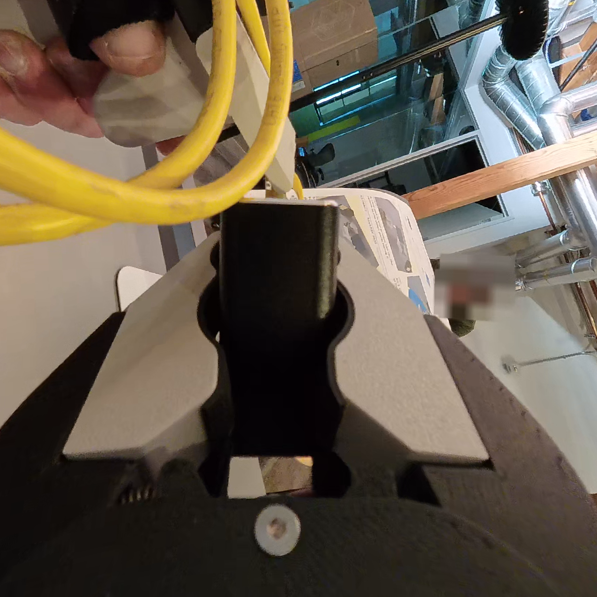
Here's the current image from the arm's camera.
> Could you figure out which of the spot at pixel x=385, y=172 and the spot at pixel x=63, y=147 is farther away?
the spot at pixel x=385, y=172
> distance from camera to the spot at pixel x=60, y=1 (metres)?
0.100 metres
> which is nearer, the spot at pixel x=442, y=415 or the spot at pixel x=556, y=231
the spot at pixel x=442, y=415
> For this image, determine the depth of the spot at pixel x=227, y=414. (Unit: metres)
0.079 metres
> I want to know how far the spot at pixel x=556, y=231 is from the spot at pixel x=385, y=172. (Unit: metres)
1.864 metres
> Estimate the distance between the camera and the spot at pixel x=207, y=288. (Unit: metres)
0.099 metres
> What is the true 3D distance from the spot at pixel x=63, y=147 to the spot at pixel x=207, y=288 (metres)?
0.444 metres
